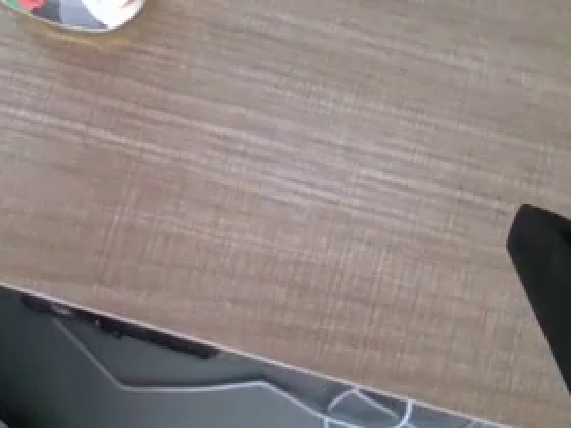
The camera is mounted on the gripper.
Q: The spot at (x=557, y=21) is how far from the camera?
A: about 27.7 centimeters
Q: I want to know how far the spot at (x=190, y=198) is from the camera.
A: about 24.9 centimeters
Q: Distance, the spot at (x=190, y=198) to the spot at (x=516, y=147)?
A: about 12.3 centimeters
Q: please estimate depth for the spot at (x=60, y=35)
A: about 25.8 centimeters
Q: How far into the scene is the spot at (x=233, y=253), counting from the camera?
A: about 24.5 centimeters
